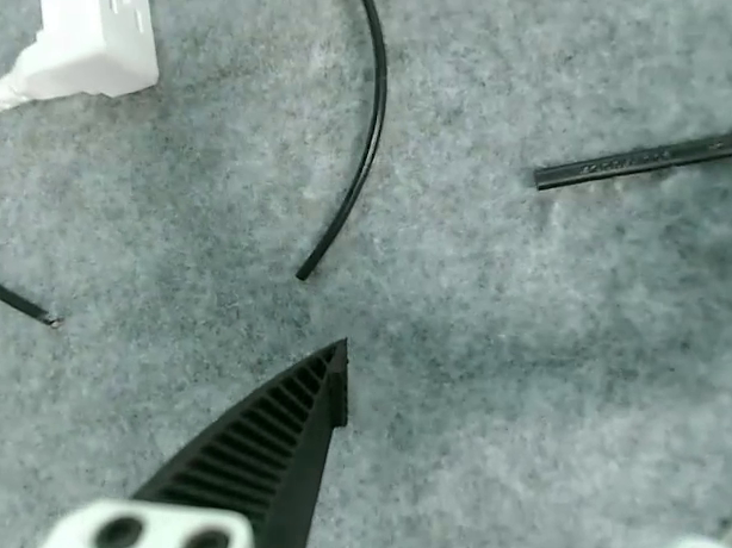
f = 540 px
does pixel [407, 62] sit further than 270 mm away from the lens
Answer yes or no.
no
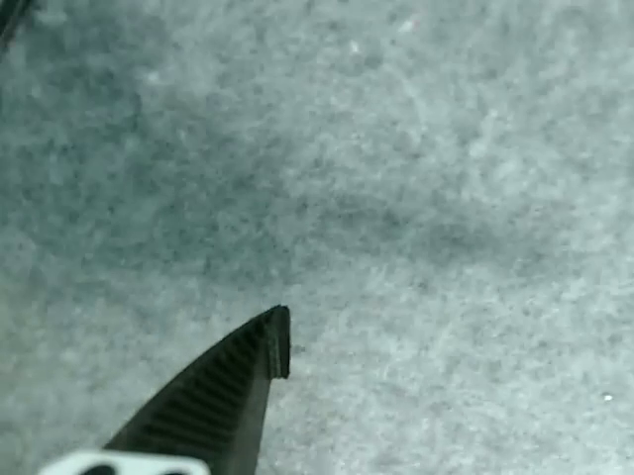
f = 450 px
does pixel [473, 396] sit further than 74 mm away from the lens
Answer yes or no.
yes
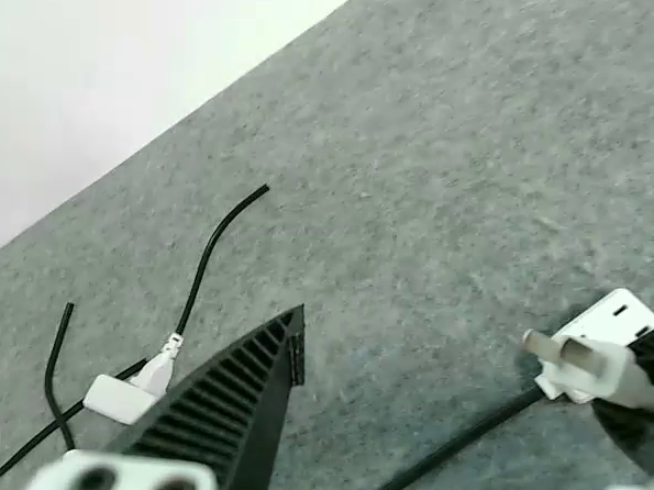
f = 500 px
does pixel [609, 267] sit further than 450 mm away from the lens
Answer yes or no.
no
